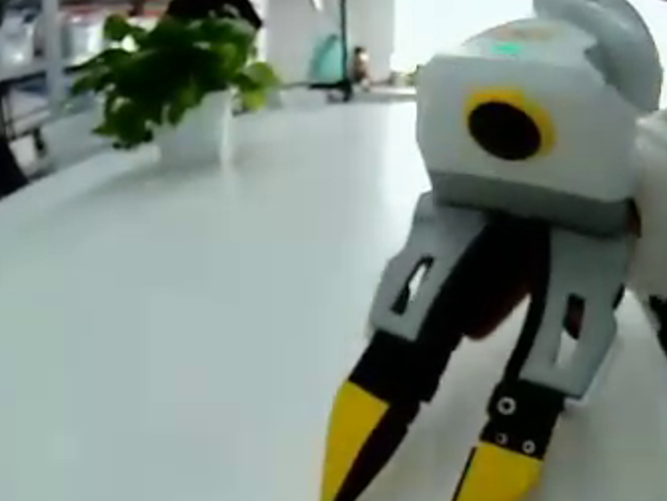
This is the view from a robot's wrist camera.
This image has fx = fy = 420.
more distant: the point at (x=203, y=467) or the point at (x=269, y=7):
the point at (x=269, y=7)
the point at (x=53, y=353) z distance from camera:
23.3 centimeters
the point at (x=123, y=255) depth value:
37.4 centimeters
